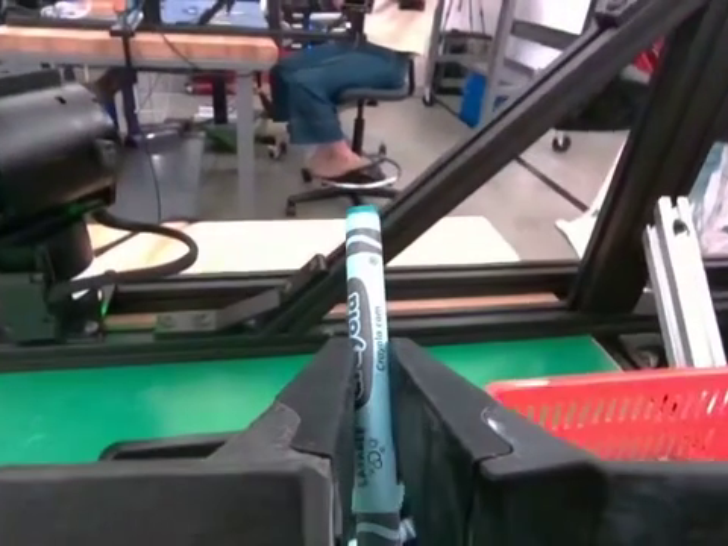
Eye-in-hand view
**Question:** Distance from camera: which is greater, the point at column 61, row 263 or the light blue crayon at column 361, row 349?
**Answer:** the point at column 61, row 263

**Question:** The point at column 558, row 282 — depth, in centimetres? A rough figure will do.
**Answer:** 37 centimetres

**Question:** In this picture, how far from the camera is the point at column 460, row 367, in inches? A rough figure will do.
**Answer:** 12 inches

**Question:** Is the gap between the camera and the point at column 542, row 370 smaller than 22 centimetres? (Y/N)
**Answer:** N

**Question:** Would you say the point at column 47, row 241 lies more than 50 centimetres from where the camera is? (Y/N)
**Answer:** N

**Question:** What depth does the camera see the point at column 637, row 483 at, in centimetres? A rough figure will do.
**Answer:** 4 centimetres

